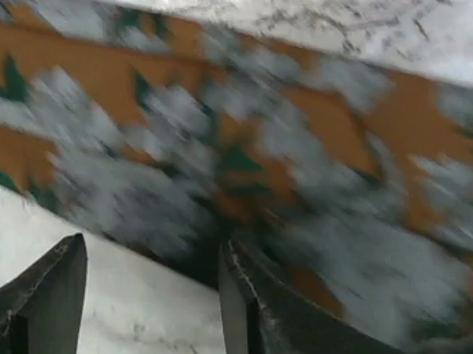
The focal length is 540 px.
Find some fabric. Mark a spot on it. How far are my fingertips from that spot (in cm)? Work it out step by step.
Where the fingertips would meet: at (151, 253), depth ≈ 14.9 cm
Fabric: at (428, 207), depth ≈ 12.8 cm
Ahead = object depth - fingertip depth = 12.8 - 14.9 = -2.1 cm
Right of the fingertips ≈ 6.7 cm
Down from the fingertips ≈ -1.4 cm
Distance = √(ahead² + right² + down²) = √((-2.1)² + 6.7² + (-1.4)²) = 7.2 cm
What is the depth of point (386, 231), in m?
0.14
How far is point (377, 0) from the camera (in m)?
0.13
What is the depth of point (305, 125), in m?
0.13
